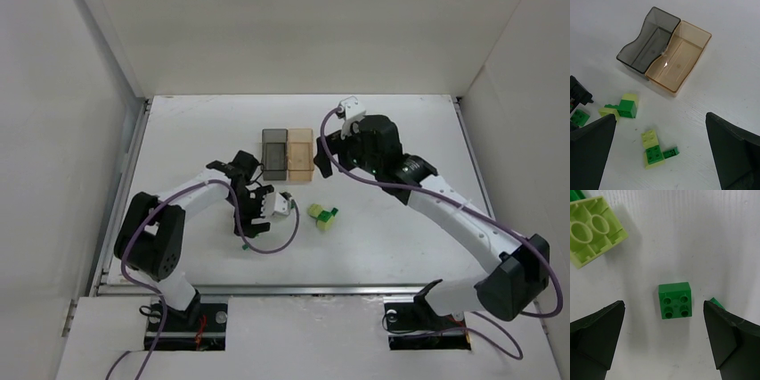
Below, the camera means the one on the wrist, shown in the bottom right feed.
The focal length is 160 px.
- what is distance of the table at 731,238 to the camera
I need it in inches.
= 5.7
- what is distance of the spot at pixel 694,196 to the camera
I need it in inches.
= 5.2
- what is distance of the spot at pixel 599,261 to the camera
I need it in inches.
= 6.0
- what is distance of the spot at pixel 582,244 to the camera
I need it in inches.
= 3.4
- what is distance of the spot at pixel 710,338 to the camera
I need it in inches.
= 4.9
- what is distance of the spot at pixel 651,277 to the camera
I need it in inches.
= 6.3
